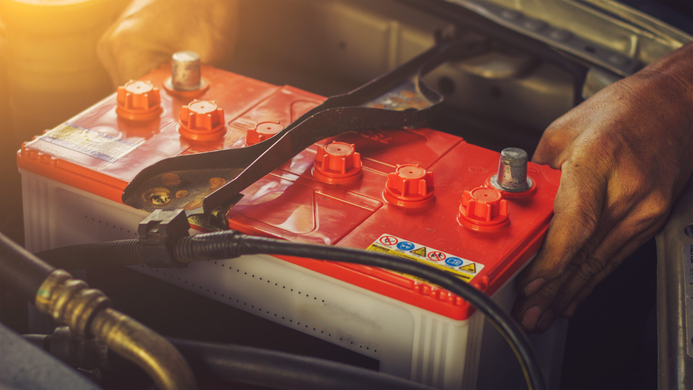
> Work out how long the red car battery @ (x=308, y=207) is.
325 mm
> Give your best guess for how wide the plastic connector @ (x=162, y=237) is.
26 mm
> Looking at this photo, what's the depth of the round orange cap @ (x=483, y=210)?
529 mm
> How wide do my fingers need to spread to hold the round orange cap @ (x=483, y=210)?
27 mm
> What's the depth to the red car battery @ (x=308, y=207)?
545 mm
